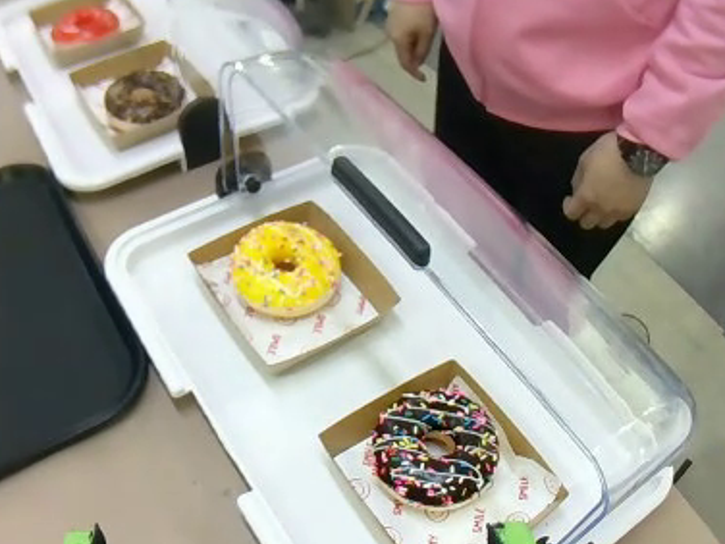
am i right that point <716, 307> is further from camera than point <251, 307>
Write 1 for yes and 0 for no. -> 1
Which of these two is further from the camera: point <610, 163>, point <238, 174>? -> Point <610, 163>.
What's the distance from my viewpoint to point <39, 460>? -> 49.0 cm.
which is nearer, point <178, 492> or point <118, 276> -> Point <178, 492>.
